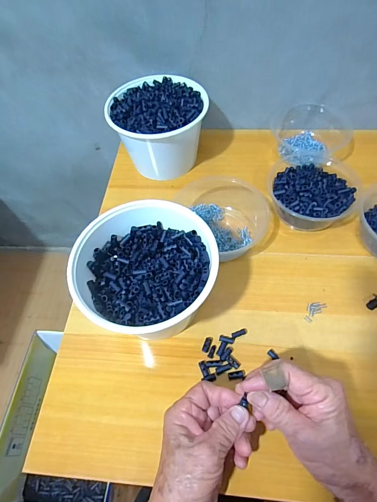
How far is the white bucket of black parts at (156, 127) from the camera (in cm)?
56.1
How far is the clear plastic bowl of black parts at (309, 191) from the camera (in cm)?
49.2
